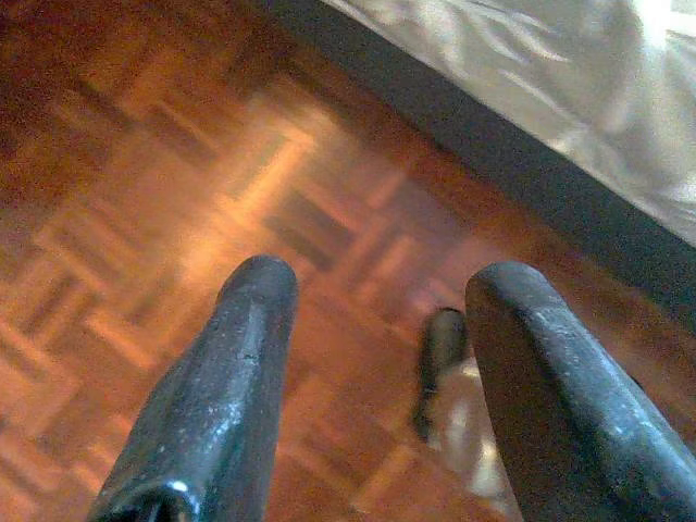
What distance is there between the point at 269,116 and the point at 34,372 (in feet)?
1.751

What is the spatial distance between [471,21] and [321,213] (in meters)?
0.365

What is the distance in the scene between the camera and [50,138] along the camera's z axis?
0.779 metres

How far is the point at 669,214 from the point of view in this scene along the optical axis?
41.4cm

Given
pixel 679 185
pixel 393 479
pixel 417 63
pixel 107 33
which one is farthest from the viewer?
pixel 107 33

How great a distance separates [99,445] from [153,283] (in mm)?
263

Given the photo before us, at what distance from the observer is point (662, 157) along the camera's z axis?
34.5cm

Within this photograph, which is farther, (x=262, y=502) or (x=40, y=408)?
(x=40, y=408)

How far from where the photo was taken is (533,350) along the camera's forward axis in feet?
0.228

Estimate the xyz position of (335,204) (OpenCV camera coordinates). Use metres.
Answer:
(-0.019, -0.082, 0.668)

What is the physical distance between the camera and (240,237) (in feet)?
2.192

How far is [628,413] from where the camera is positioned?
0.188 ft

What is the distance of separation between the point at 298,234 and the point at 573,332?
2.002ft

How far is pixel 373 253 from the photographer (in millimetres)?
669

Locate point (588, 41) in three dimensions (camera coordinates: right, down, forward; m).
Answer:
(0.171, -0.154, 0.307)

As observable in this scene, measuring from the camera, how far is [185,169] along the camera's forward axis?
0.682m

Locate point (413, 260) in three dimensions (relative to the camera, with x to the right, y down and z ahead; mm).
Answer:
(100, 2, 669)

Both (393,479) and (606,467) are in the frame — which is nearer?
(606,467)

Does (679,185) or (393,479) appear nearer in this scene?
(679,185)

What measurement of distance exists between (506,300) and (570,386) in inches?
0.99

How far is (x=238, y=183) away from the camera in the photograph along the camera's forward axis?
0.670 m

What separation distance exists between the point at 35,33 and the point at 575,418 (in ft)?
3.642

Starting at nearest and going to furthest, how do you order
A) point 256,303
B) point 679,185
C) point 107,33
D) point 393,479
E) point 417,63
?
point 256,303 → point 679,185 → point 417,63 → point 393,479 → point 107,33
